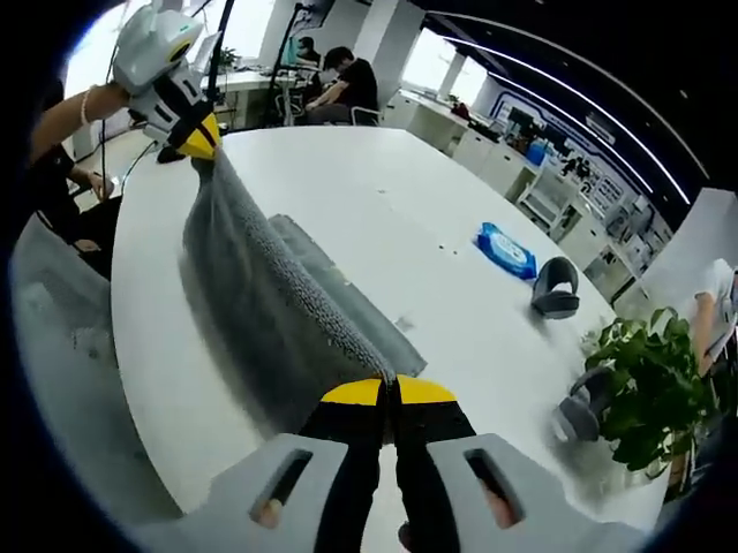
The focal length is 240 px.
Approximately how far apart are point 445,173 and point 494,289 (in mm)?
532

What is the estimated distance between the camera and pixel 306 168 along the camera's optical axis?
542 mm

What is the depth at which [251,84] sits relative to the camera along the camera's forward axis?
1.42 meters

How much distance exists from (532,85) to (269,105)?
20.063ft

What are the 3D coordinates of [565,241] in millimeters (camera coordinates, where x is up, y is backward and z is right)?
(281, -1976, 1879)

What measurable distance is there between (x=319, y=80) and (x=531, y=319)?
8.440 feet

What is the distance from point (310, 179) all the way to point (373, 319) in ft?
1.20

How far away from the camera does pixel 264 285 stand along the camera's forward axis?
154mm

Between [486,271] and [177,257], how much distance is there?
1.891 feet

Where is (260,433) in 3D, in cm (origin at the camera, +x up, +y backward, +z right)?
(-16.8, -18.2, -12.4)

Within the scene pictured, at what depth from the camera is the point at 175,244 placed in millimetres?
286

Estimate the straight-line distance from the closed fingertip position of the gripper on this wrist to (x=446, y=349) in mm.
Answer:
225

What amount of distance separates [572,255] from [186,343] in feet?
9.22

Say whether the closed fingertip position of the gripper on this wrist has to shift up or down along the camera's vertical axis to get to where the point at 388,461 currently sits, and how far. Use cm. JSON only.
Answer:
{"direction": "down", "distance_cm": 15.4}

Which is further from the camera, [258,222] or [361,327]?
[361,327]

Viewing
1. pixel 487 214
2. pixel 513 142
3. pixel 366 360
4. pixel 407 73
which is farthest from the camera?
pixel 407 73

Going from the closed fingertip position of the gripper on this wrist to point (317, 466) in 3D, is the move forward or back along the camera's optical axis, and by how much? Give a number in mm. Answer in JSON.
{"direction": "back", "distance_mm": 82}

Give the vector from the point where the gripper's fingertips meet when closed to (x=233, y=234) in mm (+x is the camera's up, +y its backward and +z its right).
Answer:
(85, -53, -139)

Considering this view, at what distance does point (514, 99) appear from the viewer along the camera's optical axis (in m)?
4.52

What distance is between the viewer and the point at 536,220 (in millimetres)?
2189

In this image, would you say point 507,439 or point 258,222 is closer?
point 258,222

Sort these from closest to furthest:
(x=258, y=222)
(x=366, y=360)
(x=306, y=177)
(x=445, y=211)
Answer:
(x=366, y=360), (x=258, y=222), (x=306, y=177), (x=445, y=211)

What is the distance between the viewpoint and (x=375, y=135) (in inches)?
34.84

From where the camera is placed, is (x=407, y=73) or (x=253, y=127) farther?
(x=407, y=73)

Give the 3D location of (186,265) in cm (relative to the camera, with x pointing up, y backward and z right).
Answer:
(0.5, -27.3, -28.8)

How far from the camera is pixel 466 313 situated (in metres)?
0.39

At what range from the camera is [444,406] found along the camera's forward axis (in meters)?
0.08
